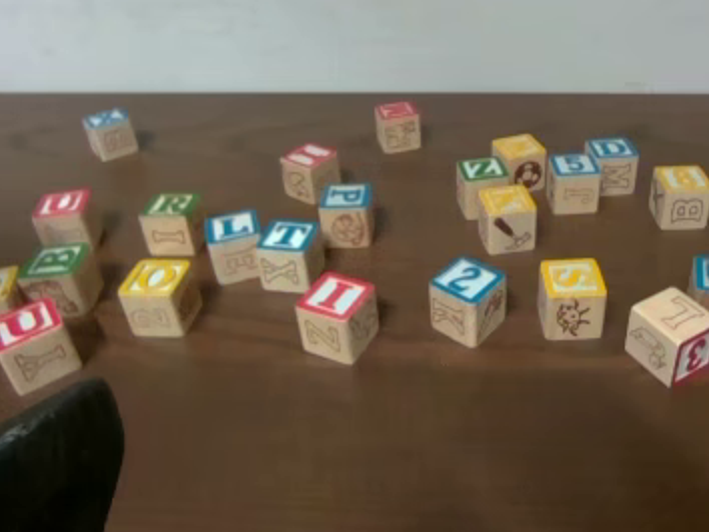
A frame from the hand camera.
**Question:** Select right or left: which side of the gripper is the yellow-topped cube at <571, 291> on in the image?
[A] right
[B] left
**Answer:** [A]

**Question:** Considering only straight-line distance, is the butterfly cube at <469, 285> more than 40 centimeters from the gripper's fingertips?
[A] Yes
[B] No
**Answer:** [B]

